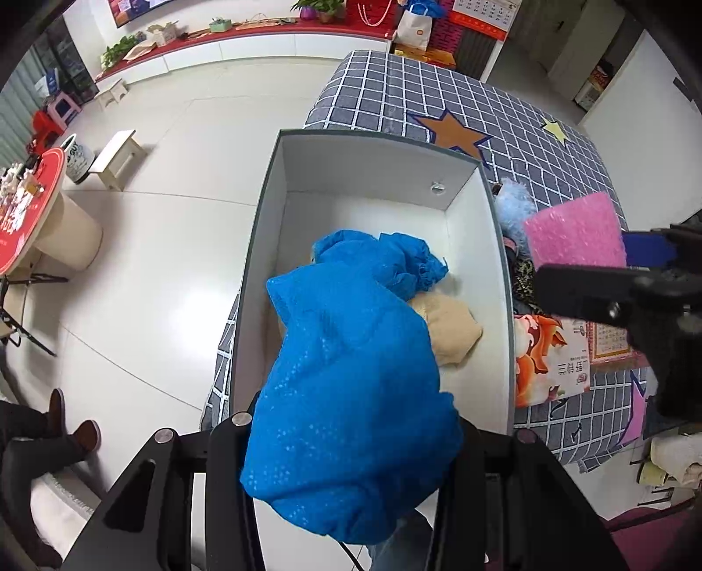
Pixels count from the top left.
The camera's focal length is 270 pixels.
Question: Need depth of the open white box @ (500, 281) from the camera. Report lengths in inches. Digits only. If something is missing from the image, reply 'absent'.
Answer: 8.0

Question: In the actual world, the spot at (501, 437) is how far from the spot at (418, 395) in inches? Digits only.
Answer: 1.5

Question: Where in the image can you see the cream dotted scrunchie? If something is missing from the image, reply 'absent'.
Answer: absent

